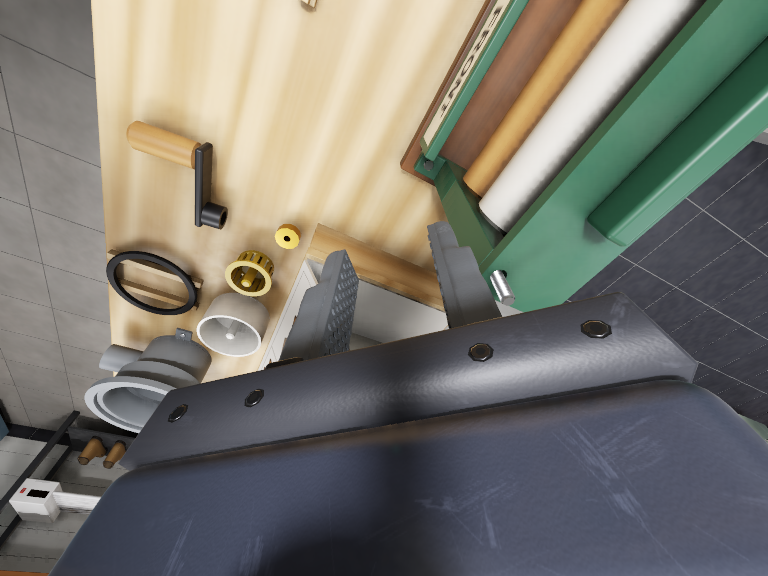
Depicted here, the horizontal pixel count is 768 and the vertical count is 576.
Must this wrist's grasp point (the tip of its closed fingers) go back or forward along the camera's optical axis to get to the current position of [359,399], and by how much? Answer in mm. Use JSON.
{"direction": "back", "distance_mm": 95}

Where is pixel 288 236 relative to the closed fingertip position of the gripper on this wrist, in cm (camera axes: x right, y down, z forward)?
(-12.6, -4.9, 24.3)

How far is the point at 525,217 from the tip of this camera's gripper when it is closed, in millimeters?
77

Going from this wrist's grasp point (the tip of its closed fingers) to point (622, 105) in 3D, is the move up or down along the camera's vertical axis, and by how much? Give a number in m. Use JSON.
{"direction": "up", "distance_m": 0.062}

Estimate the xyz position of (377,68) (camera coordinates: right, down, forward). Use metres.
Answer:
(-0.006, -0.207, 0.291)

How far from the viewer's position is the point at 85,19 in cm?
86.7

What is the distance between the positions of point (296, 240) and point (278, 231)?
0.024 m

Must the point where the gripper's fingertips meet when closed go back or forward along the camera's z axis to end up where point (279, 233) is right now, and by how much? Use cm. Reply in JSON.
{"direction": "forward", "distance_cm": 22.6}

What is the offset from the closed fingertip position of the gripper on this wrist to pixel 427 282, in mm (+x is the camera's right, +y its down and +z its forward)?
(55, 10, 258)

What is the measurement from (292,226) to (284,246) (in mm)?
28

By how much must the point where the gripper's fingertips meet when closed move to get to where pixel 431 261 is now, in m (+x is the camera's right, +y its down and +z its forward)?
(0.063, -0.020, 0.276)

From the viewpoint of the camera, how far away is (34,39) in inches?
35.14

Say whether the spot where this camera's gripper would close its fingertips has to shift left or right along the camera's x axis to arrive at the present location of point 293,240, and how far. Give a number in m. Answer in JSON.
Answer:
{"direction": "left", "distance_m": 0.117}

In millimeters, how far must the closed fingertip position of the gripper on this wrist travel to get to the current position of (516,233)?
72

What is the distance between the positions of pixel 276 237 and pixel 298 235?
27 mm

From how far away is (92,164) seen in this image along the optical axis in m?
1.115

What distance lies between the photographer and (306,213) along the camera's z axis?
0.383m

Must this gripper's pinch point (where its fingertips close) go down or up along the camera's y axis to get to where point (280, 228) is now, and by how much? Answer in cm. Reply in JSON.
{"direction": "up", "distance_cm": 5.6}

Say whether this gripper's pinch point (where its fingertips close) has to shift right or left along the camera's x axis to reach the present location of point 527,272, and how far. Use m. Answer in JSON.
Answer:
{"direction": "right", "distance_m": 0.082}

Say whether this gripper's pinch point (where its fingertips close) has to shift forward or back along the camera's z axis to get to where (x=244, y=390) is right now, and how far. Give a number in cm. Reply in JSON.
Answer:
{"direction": "back", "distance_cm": 8.2}
